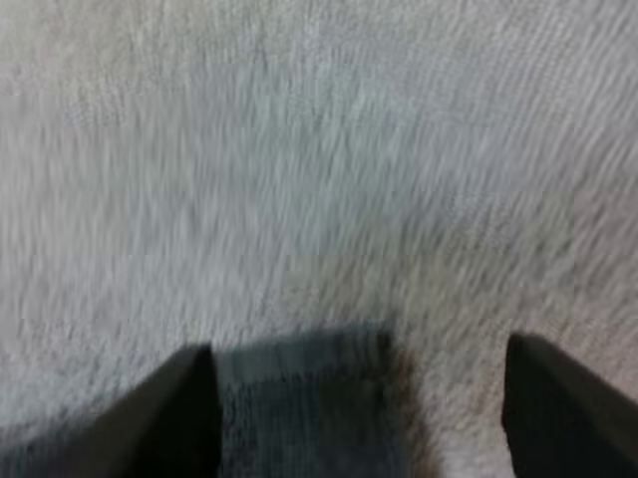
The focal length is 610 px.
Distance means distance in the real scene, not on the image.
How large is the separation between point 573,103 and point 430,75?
3.2 cm

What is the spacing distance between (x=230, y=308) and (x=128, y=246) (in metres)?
0.037

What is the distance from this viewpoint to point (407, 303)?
143 mm

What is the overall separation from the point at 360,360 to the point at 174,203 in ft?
0.218

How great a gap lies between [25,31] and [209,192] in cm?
8.3

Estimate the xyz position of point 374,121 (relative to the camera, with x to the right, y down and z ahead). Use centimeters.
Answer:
(1.2, -3.0, 14.6)

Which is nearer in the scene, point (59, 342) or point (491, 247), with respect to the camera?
point (491, 247)

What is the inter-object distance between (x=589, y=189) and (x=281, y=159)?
72mm

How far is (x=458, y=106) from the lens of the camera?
139mm

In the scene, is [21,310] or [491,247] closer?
[491,247]

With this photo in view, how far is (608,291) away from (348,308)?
0.058m

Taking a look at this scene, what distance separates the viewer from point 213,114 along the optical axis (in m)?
0.162

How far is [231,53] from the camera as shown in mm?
160

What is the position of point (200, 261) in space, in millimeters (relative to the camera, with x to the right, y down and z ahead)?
(-34, 4, 164)

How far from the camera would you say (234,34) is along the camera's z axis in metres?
0.160

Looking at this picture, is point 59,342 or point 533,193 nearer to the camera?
point 533,193

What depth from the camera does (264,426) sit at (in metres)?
0.157

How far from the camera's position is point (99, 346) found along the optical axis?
0.177m

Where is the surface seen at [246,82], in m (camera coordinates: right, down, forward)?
(-0.021, -0.043, 0.158)

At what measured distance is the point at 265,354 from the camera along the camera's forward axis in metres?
0.157

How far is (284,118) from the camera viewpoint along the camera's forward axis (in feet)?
0.507
